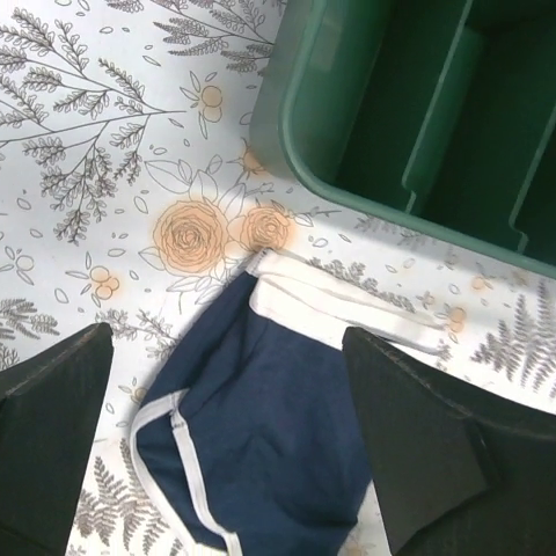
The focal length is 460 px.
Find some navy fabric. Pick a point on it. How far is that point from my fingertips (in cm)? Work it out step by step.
Where the fingertips would meet: at (226, 337), depth ≈ 14.9 cm
Navy fabric: at (266, 405), depth ≈ 26.7 cm
Forward = object depth - fingertip depth = 26.7 - 14.9 = 11.8 cm
Right of the fingertips ≈ 2.3 cm
Down from the fingertips ≈ 5.5 cm
Straight-line distance = sqrt(forward^2 + right^2 + down^2) = sqrt(11.8^2 + 2.3^2 + 5.5^2) = 13.2 cm
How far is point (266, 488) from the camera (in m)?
0.273
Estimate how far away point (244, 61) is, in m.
0.227
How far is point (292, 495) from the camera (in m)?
0.273
